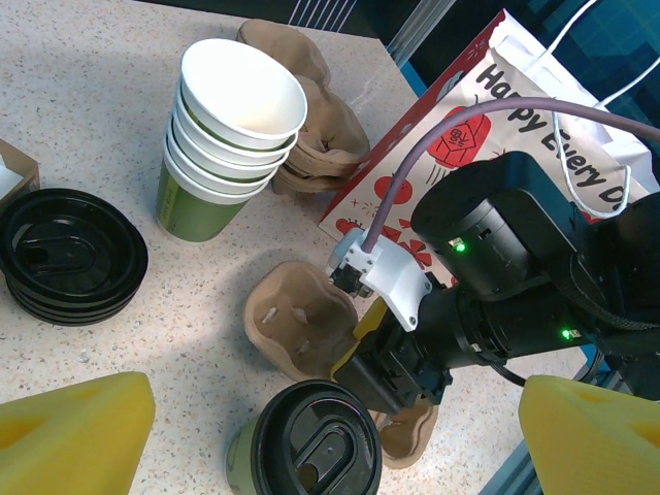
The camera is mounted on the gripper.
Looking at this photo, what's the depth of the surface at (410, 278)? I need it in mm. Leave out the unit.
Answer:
285
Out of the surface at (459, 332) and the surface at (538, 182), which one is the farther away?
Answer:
surface at (459, 332)
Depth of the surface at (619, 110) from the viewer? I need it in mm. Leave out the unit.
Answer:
599
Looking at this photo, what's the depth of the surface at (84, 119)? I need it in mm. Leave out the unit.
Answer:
394
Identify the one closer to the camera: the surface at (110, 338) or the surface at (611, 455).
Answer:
surface at (611, 455)
